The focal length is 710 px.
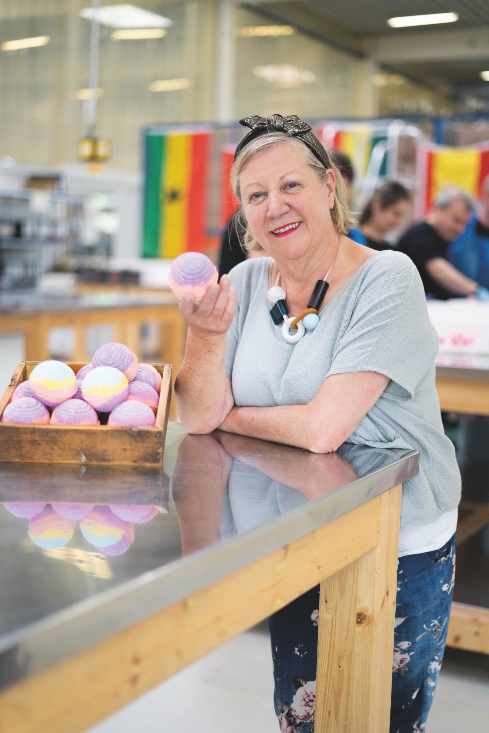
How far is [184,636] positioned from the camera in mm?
752

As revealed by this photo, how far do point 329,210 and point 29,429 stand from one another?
0.73 meters

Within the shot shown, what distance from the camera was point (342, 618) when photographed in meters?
1.20

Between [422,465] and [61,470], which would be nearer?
[61,470]

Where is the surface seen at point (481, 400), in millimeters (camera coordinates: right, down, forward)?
(791, 113, 2377)

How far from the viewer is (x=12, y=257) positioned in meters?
7.16

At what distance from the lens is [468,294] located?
156 inches

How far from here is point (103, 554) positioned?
2.51ft

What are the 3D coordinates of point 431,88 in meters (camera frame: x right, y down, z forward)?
(3.74, -5.56, 14.26)

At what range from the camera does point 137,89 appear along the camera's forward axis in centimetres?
980

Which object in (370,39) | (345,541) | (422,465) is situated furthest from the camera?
(370,39)

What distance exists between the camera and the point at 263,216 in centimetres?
134

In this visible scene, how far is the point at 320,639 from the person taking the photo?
124cm

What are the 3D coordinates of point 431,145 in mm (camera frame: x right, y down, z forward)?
(1641, -1944, 6270)

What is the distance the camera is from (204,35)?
32.9ft

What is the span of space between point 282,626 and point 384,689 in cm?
25

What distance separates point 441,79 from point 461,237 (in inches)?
445

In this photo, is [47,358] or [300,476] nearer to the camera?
[300,476]

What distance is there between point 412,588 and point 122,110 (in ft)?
31.1

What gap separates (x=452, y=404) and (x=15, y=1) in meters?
7.99

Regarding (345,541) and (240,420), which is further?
(240,420)

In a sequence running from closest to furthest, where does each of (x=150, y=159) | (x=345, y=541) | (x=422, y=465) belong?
(x=345, y=541), (x=422, y=465), (x=150, y=159)

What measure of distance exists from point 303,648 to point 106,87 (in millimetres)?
9340
